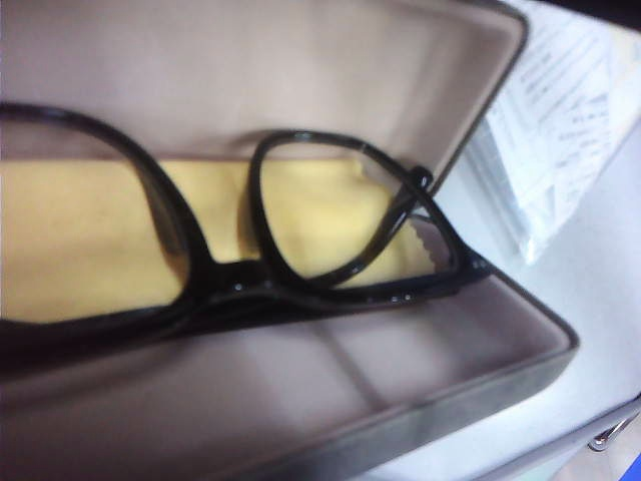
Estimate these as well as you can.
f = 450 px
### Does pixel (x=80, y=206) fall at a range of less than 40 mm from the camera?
no

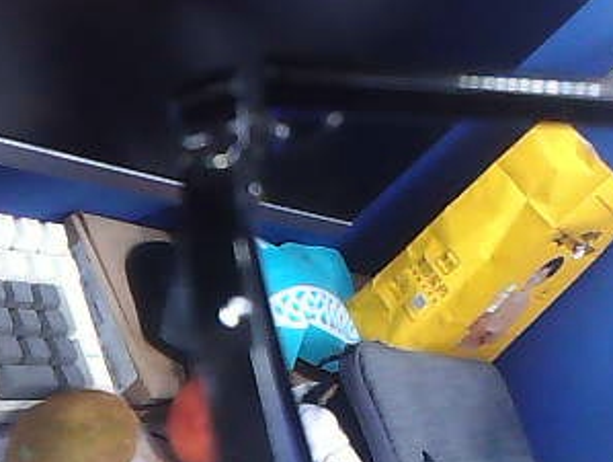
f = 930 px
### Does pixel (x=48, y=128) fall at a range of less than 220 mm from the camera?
no

